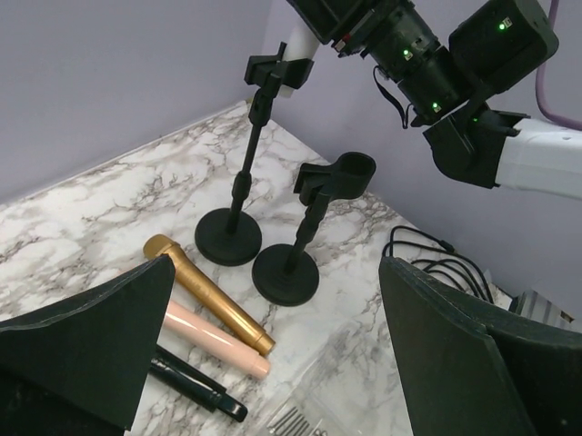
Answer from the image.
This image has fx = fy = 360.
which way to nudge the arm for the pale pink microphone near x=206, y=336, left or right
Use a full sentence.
Relative to the gripper, the pale pink microphone near x=206, y=336 is on the left.
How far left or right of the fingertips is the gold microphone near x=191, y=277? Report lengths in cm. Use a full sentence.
The sideways correction needed to align the end effector with the gold microphone near x=191, y=277 is 13.7 centimeters left.
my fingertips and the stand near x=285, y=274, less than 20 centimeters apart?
no
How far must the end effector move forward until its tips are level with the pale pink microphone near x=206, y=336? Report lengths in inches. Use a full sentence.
The axial distance from the jaws to the pale pink microphone near x=206, y=336 is 4.0 inches.
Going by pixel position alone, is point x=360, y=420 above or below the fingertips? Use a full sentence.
In the image, point x=360, y=420 is below the fingertips.
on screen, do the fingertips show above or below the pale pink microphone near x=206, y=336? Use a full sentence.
In the picture, the fingertips are above the pale pink microphone near x=206, y=336.
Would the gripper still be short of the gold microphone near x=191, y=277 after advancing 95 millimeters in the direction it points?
yes
